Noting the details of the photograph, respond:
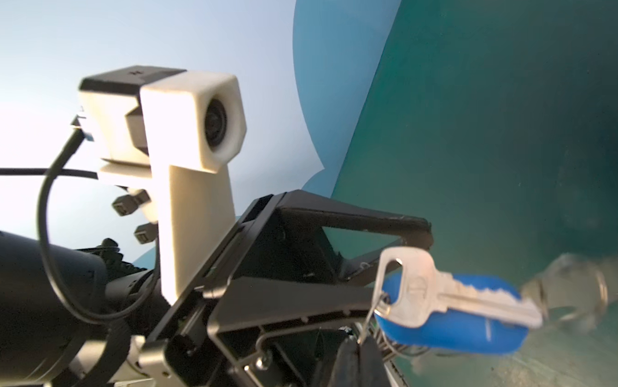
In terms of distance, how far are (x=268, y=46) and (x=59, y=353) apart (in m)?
0.58

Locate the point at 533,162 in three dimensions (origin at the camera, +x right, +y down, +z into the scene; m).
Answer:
(0.236, -0.030, 0.292)

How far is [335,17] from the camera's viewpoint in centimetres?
64.6

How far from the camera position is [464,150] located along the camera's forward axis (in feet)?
1.25

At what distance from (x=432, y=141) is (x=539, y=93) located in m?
0.16

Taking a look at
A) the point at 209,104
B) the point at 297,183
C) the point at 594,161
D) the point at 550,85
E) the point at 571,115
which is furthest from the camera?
the point at 297,183

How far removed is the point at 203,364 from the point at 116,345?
0.250 ft

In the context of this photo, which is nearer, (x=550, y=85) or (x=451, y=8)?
(x=550, y=85)

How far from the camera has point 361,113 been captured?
67.2 centimetres

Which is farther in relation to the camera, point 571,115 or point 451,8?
point 451,8

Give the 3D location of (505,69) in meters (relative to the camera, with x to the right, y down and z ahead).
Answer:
(0.246, -0.145, 0.346)

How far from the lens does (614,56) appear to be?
239 millimetres

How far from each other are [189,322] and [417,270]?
0.297ft

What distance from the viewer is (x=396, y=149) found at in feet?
1.72

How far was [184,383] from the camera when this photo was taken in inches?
5.01

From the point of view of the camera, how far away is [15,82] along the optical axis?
0.56 metres

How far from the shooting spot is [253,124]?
26.52 inches
